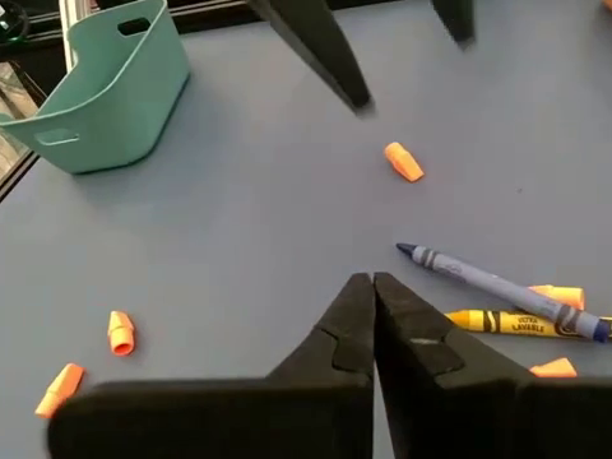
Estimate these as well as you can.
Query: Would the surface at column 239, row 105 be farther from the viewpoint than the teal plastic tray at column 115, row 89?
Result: yes
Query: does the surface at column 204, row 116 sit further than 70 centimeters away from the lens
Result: no
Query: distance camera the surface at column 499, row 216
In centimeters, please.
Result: 19.6 centimeters
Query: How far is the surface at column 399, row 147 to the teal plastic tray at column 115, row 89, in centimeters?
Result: 19.0 centimeters
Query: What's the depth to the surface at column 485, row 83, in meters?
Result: 0.257 meters
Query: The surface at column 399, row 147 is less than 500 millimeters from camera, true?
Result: yes
